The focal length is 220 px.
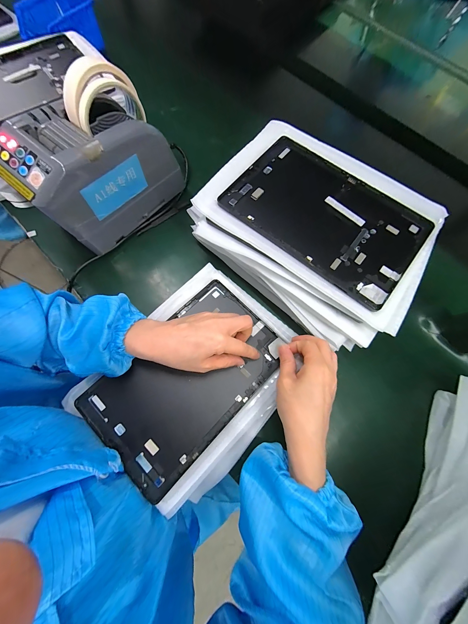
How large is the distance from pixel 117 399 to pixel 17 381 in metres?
0.101

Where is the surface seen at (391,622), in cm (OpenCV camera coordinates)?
(13.4, 26.5, 19.2)

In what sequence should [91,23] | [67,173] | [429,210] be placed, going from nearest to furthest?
1. [67,173]
2. [429,210]
3. [91,23]

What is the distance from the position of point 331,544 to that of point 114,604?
0.174 meters

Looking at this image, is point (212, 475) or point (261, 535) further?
point (212, 475)

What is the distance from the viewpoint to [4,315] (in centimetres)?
23.1

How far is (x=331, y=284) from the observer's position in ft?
0.893

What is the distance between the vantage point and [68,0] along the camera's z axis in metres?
0.465

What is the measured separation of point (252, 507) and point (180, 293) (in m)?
0.268

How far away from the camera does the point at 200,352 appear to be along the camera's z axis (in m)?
0.256

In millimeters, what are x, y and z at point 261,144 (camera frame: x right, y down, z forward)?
(41, -248, 332)

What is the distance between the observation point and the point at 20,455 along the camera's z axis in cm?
17.6

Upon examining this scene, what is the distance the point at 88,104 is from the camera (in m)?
0.264

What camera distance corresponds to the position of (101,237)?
0.331 metres

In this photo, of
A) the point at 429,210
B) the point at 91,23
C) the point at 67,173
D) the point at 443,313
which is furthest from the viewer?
the point at 91,23

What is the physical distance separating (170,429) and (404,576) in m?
0.252

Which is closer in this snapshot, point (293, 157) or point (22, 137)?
point (22, 137)

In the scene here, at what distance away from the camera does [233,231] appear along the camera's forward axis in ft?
0.960

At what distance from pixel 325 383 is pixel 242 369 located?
108 mm

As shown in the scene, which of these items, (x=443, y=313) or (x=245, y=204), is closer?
(x=245, y=204)

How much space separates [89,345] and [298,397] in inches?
9.41

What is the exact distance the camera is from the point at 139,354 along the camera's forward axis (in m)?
0.258

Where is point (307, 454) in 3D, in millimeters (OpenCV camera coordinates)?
(74, 144, 226)
